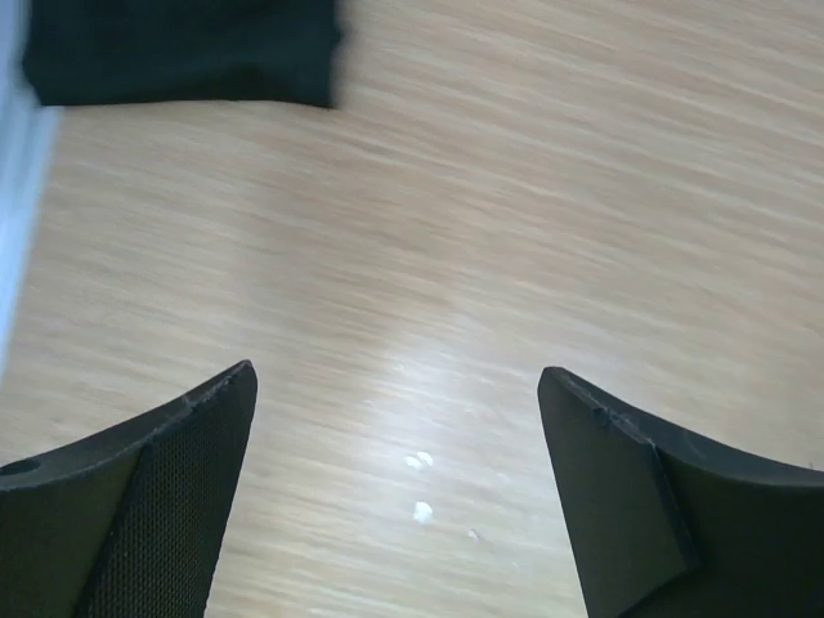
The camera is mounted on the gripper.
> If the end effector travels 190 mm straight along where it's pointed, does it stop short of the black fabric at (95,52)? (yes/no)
yes
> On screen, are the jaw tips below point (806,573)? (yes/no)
no
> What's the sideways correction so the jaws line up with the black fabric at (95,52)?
226 mm to the left
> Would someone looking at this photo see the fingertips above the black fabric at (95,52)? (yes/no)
no
